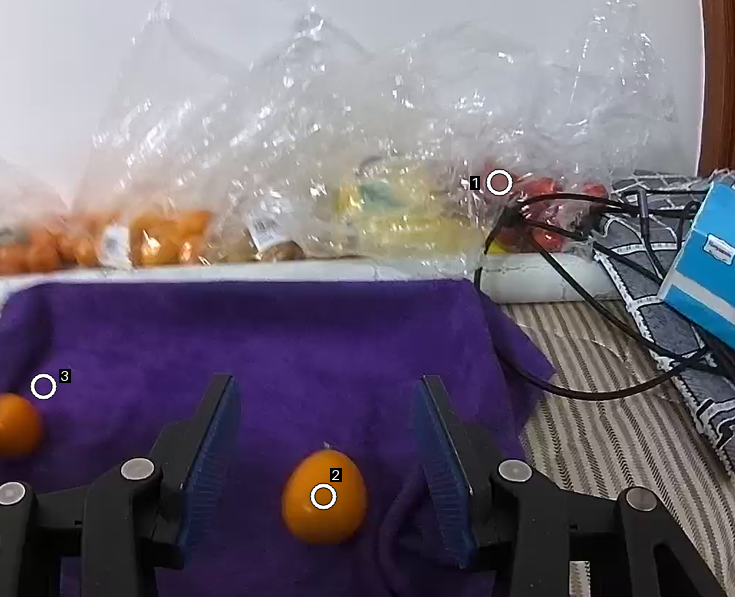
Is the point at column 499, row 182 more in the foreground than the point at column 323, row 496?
No.

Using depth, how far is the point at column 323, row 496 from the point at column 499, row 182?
234 mm.

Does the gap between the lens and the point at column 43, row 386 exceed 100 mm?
Yes.

